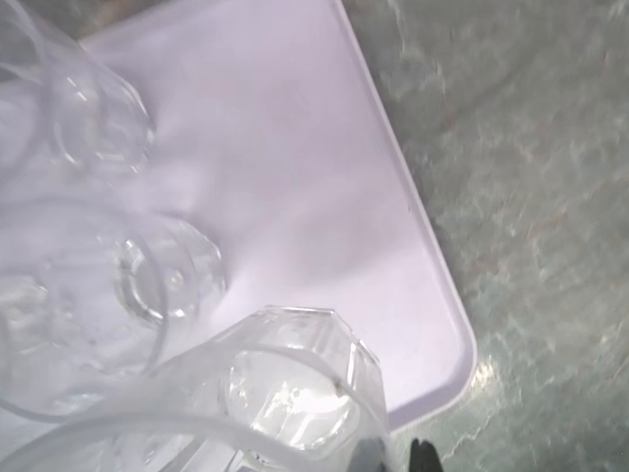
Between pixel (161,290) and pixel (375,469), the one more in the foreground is pixel (375,469).
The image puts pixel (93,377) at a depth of 10.7 inches.
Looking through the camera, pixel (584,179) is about 8.8 inches away.
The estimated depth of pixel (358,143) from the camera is 9.5 inches.
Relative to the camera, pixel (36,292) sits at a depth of 10.8 inches.
